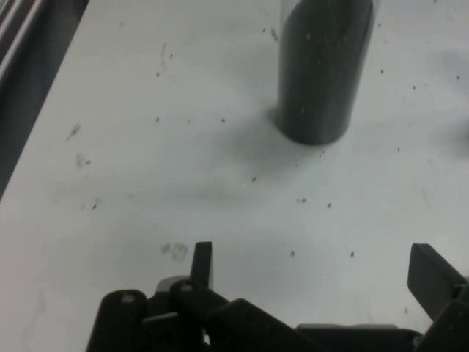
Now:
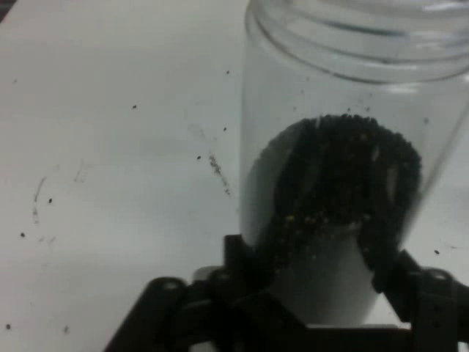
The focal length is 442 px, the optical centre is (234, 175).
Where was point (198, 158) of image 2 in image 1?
[263, 30]
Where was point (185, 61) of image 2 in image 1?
out of view
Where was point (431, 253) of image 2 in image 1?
[412, 88]
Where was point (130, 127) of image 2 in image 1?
[217, 11]
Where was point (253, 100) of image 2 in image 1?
out of view
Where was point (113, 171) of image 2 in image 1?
[208, 39]
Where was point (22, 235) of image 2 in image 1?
[157, 75]
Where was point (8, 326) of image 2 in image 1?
[158, 119]
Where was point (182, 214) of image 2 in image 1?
[252, 65]
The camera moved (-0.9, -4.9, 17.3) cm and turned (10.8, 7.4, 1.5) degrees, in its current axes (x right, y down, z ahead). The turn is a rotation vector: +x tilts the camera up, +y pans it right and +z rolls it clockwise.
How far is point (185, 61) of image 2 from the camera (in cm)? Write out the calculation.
Match in image 1: out of view, so can't triangulate
Depth ≈ 40.5 cm
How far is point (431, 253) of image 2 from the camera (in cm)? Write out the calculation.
Match in image 1: (412, 88)
Lens distortion: small
Without the rotation = (412, 88) rotated by (-10.8, -7.4, -1.5) degrees = (345, 171)
Shift in x = 345 - 431 = -86 px
Pixels from centre = 345 - 234 = 111 px
Depth = (focal length · move right - pixels from centre · move ahead) / shift = (442 · (-0.9) - 111 · 17.3) / (-86) = (-397.8 - 1920.3) / (-86) = -2318.1 / (-86) = 27.0 cm
